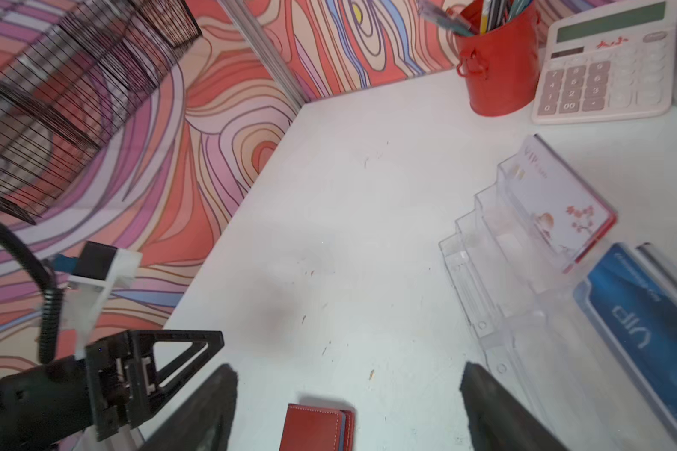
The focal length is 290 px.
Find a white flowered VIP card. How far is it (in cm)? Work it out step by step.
Pixel: (560, 200)
Edges: (513, 164), (593, 243)
Span in the image = √((593 - 513)² + (243 - 164)²) = 112 px
Actual span ≈ 8.2 cm
Distance from the camera = focal length × actual span / span in the image = 290 × 8.2 / 112 = 21.2 cm
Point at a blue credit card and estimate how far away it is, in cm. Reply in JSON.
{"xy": [671, 350], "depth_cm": 13.6}
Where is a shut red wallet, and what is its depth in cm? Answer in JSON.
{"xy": [313, 438], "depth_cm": 27.9}
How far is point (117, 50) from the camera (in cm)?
49.3
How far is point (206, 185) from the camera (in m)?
0.646
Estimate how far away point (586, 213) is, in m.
0.178
